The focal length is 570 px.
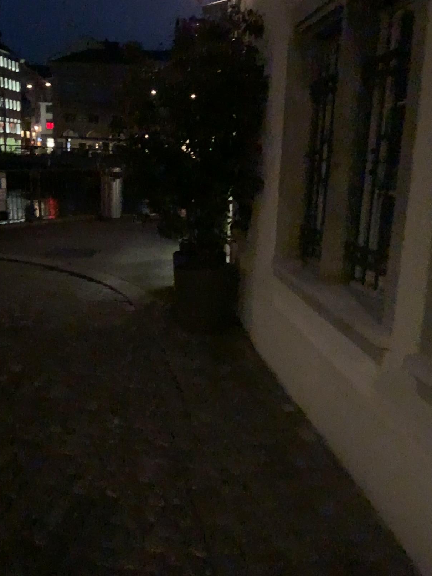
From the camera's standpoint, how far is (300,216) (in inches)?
147

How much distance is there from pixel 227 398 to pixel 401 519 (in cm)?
153

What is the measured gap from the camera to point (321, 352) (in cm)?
288

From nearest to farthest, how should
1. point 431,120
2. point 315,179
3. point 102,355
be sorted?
point 431,120, point 315,179, point 102,355

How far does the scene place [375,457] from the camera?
7.40ft

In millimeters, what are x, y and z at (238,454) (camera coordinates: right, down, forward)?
(108, 798, 2719)

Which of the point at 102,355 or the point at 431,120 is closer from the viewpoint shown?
the point at 431,120

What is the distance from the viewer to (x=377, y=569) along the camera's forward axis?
1.92 m

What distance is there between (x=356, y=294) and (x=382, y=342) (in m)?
0.55

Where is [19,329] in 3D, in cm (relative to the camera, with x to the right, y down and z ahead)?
(-161, 34, 464)

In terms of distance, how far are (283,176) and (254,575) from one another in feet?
8.90

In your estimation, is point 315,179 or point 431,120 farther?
point 315,179

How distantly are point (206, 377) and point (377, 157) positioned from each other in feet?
6.04

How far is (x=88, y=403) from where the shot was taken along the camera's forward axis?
321 centimetres

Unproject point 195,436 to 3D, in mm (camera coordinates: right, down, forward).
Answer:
(-103, 758, 2906)

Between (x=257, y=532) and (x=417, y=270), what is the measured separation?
113cm

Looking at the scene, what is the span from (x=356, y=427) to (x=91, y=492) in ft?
3.78

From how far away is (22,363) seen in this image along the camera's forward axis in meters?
3.82

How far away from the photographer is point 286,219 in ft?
12.8

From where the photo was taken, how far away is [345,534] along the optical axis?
6.89 feet

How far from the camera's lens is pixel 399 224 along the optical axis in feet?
7.85

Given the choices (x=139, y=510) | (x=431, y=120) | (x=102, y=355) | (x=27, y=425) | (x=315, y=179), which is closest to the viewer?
(x=431, y=120)
